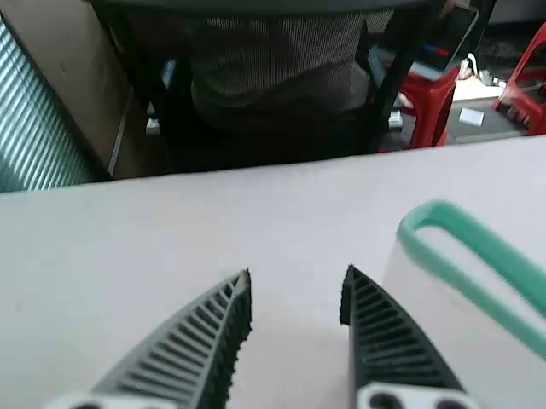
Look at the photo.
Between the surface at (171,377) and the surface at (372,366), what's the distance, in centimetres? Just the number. 4.5
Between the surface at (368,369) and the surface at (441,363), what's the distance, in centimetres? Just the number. 1.7
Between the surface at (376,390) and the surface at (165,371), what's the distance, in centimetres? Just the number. 4.5
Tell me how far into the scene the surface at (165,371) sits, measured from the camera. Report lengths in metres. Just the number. 0.085
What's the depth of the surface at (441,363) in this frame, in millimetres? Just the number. 90
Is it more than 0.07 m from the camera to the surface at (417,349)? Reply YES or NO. YES.
